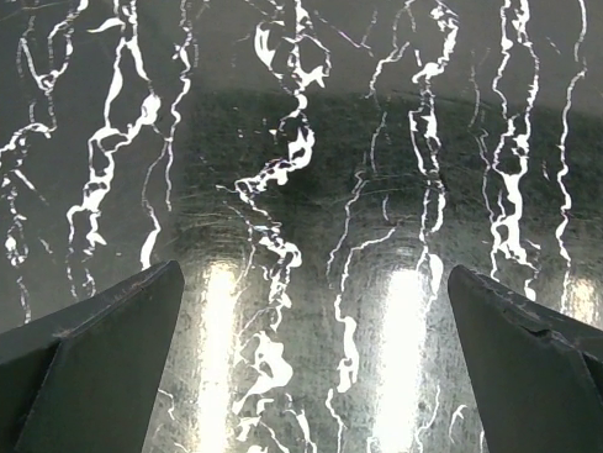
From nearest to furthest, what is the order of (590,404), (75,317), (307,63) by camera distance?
(590,404)
(75,317)
(307,63)

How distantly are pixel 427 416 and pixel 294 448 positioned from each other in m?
0.095

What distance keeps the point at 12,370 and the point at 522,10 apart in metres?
0.365

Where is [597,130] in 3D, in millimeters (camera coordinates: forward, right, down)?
(328, 210, -68)

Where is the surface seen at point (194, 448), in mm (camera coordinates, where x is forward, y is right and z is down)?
(336, -74, 153)

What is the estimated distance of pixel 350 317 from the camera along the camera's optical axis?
1.093 feet

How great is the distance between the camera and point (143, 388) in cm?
12.3

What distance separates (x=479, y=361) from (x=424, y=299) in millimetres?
212

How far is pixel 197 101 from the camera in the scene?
0.329 metres

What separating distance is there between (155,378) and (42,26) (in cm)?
29.8

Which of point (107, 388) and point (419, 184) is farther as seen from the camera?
point (419, 184)

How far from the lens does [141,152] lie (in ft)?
1.085

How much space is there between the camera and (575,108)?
327 millimetres

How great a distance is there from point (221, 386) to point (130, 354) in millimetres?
236

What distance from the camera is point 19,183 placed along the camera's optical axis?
332mm

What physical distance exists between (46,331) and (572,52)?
364 mm

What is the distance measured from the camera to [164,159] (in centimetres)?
33.1

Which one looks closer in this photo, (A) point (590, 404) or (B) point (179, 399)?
(A) point (590, 404)

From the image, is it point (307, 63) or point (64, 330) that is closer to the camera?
point (64, 330)

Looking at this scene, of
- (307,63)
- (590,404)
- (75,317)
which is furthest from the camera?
(307,63)

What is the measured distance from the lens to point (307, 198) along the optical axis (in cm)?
33.1

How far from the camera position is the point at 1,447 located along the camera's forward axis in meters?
0.070

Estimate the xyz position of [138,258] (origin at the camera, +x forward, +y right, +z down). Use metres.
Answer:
(0.333, -0.111, 0.022)
